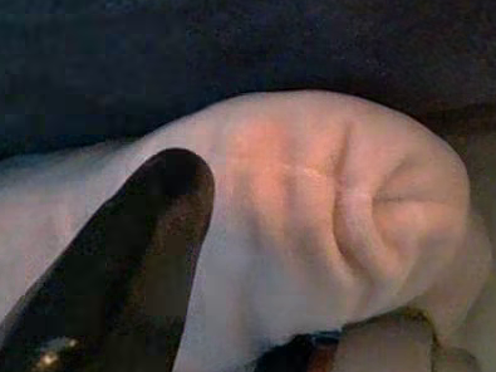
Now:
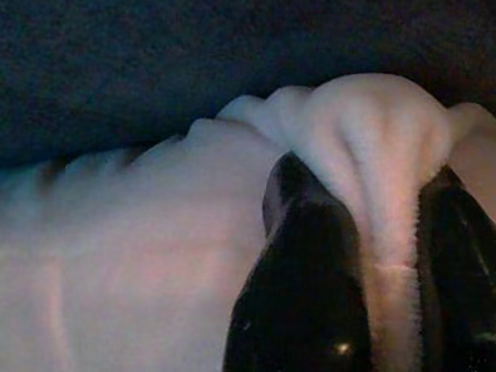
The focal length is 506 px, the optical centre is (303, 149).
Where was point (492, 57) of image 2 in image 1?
[383, 78]
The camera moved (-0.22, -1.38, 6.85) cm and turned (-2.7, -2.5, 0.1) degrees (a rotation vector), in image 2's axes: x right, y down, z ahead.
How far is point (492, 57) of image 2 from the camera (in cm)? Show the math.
Same point in image 1: (383, 78)
Lens distortion: small
Without the rotation = (383, 78) rotated by (2.7, 2.5, -0.1) degrees = (406, 53)
Parallax in x = 406 - 492 = -86 px
Pixels from centre = 406 - 303 = 103 px
Depth = (focal length * move right - pixels from centre * move ahead) / parallax = (506 * (-0.22) - 103 * 6.85) / (-86) = (-111.32 - 705.55) / (-86) = -816.87 / (-86) = 9.5 cm
